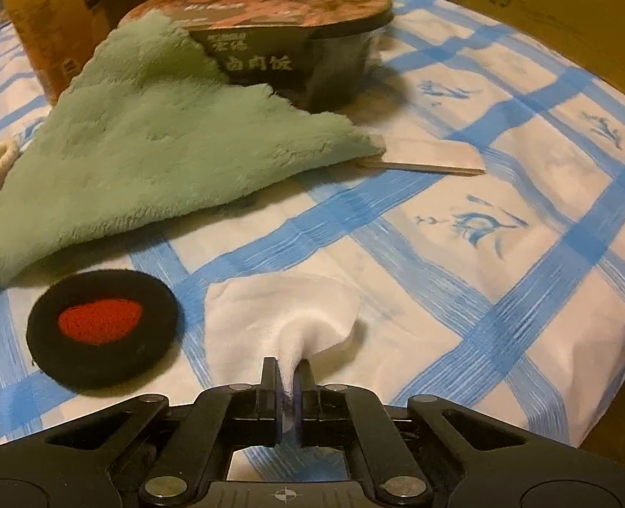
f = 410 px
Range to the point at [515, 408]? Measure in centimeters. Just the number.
16.0

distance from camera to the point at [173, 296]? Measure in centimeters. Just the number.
19.7

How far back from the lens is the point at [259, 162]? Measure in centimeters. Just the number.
23.0

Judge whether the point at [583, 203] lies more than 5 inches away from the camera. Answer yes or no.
yes

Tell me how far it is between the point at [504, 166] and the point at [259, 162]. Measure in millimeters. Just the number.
170

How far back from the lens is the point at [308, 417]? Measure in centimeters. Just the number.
9.9

